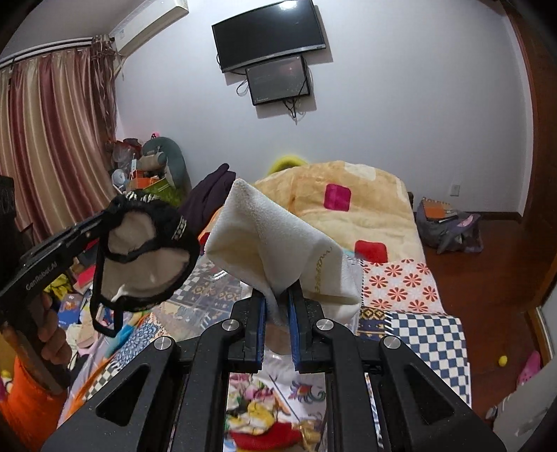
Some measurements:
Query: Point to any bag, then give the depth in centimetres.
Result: x=449, y=226, 100.1 centimeters
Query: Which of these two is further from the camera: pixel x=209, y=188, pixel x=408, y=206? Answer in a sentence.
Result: Pixel x=209, y=188, it's more distant.
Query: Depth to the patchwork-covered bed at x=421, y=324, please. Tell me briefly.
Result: Roughly 24.9 centimeters.
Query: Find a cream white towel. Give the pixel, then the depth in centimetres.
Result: x=280, y=243, 10.7 centimeters
